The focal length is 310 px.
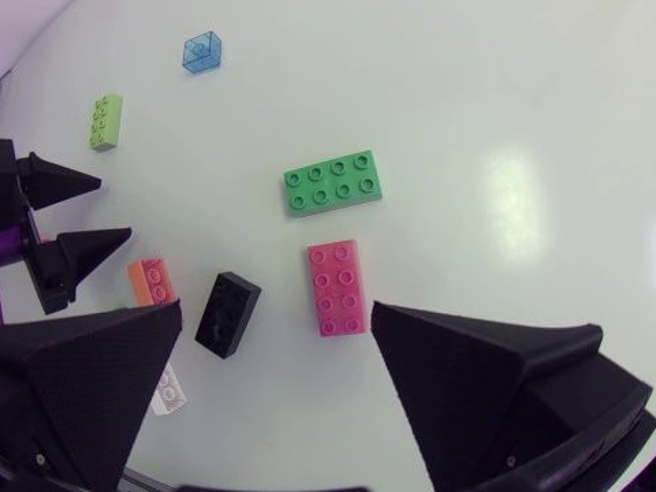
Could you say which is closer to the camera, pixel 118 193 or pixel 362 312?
pixel 362 312

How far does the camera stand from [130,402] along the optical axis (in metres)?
0.066

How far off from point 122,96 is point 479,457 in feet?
1.352

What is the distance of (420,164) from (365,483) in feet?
0.881

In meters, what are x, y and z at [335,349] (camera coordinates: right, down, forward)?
(0.007, 0.077, 0.224)

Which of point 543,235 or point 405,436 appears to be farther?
point 405,436

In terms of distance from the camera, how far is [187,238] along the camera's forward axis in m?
0.250

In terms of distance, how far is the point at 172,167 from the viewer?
9.99 inches

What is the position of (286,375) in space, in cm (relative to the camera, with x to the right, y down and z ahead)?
(-3.1, 10.3, 23.2)

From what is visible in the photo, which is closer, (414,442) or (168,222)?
(414,442)

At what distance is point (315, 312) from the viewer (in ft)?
0.745

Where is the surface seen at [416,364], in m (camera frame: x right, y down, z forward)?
(0.027, 0.035, 0.086)

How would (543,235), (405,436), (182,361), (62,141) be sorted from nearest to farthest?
1. (543,235)
2. (405,436)
3. (182,361)
4. (62,141)

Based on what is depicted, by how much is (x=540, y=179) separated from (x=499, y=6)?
163 millimetres

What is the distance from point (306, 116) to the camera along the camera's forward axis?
226 millimetres

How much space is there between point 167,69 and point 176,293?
0.233m

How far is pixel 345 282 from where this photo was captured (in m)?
0.201

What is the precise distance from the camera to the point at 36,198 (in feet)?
0.668

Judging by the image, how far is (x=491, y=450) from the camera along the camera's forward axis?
1.98 inches

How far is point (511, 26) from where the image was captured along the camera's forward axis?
0.610ft

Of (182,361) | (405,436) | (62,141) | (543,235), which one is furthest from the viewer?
(62,141)

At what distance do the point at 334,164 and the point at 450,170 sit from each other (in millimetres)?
84

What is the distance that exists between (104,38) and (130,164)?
24.5 centimetres
